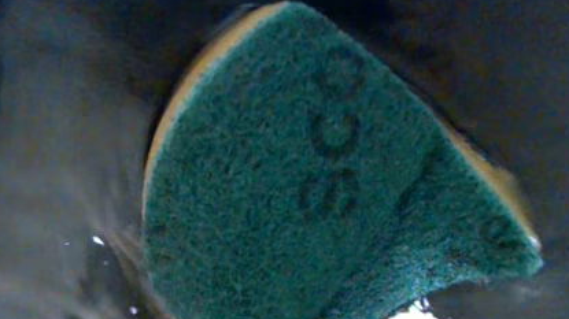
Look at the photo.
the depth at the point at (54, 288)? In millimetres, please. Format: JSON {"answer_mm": 99}
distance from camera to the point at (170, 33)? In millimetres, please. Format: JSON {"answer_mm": 91}
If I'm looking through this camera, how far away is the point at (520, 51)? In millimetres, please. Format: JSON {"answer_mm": 91}
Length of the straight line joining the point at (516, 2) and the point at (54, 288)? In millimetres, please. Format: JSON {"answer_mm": 115}
